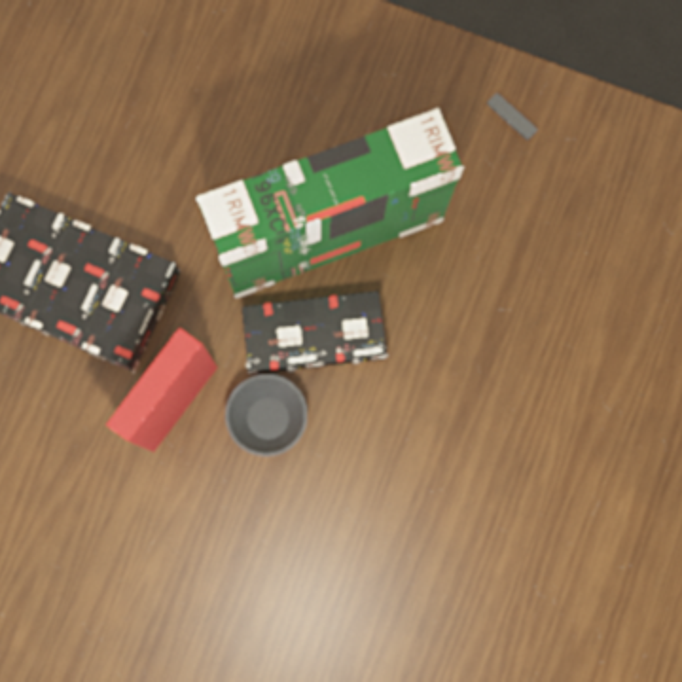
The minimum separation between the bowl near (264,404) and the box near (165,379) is 34 mm.
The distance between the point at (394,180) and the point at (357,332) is 188 mm.
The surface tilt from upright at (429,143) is 90°.
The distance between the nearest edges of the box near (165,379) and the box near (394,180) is 72 mm.
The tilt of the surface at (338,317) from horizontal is 0°.
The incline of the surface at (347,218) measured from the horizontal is 89°.
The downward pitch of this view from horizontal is 80°.
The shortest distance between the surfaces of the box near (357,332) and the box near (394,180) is 17 mm.
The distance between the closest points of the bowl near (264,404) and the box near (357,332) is 10 mm.
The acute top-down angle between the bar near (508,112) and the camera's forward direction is 50°.
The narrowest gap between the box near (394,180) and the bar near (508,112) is 107 mm.
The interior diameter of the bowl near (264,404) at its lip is 77 mm.
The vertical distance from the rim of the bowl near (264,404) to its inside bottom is 32 mm.
